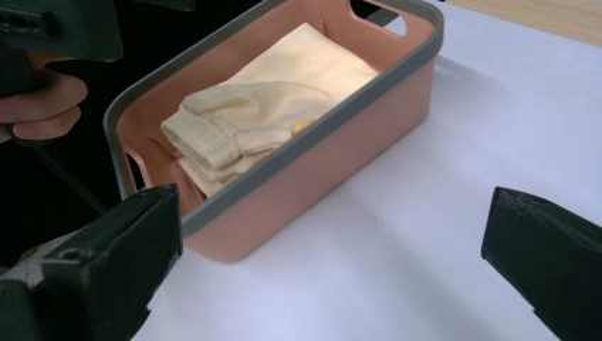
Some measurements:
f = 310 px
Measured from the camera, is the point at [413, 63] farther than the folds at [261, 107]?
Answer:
Nope.
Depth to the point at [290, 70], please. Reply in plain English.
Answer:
Depth: 326 millimetres.
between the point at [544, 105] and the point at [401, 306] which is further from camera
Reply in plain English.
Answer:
I think the point at [544, 105].
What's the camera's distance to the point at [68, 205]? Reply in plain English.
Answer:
I'd estimate 1064 millimetres.
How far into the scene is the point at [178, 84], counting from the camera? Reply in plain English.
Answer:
I'd estimate 333 millimetres.
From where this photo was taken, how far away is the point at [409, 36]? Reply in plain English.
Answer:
266 millimetres.
